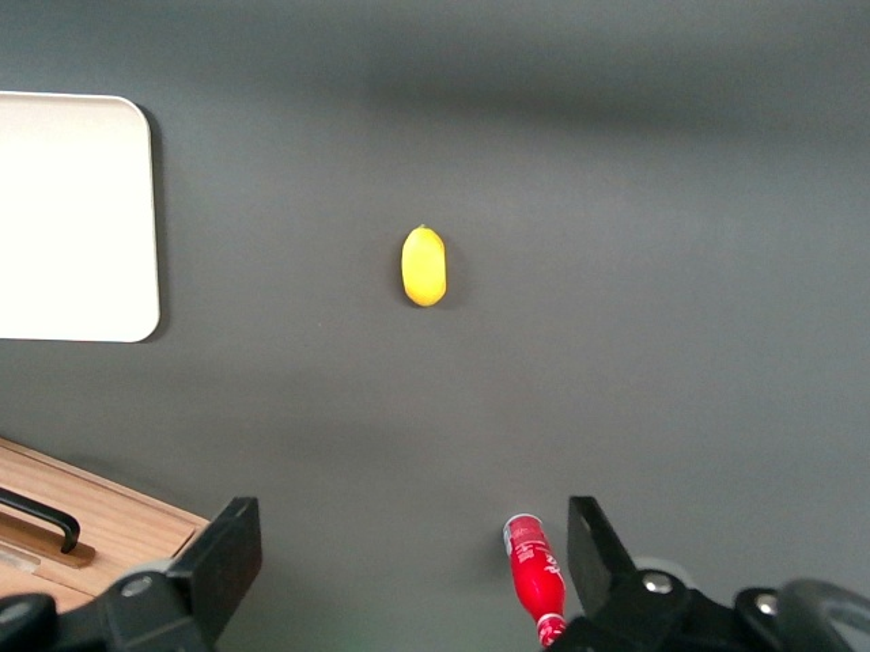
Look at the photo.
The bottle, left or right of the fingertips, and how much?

About 0.11 m to the right.

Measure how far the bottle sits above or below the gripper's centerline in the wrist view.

0.25 m down in the tool frame.

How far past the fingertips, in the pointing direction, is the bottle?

0.34 m forward.

